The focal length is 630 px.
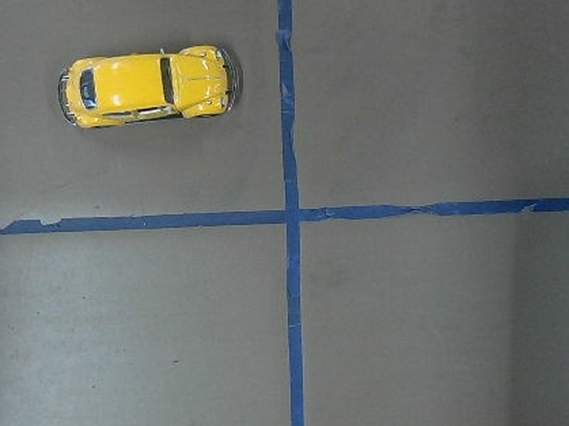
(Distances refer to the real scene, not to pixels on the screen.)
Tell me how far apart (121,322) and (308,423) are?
169mm

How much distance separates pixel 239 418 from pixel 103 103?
0.261 metres

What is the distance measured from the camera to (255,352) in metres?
0.486

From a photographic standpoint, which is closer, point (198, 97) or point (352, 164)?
point (198, 97)

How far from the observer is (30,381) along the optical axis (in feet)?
1.562

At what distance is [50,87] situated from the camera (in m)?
0.461

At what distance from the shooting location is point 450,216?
0.487m

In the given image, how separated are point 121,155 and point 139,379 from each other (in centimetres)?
17.4

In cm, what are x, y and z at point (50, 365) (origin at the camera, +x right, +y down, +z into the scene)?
(-18.3, 11.9, 47.6)

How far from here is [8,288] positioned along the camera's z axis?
470 millimetres

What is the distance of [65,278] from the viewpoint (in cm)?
47.2

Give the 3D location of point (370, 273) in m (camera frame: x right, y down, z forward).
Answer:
(0.065, 0.047, 0.487)

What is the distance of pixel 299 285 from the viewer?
1.589 ft

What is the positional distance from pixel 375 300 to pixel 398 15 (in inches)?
8.30

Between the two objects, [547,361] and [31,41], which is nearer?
[31,41]

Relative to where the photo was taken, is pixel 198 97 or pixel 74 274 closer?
pixel 198 97

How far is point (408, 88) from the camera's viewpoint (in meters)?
0.477

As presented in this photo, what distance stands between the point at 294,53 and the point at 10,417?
35.6cm

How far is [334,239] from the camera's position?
0.483 metres

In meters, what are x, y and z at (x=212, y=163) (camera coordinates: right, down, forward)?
(-0.054, -0.037, 0.473)

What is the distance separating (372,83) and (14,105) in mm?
264
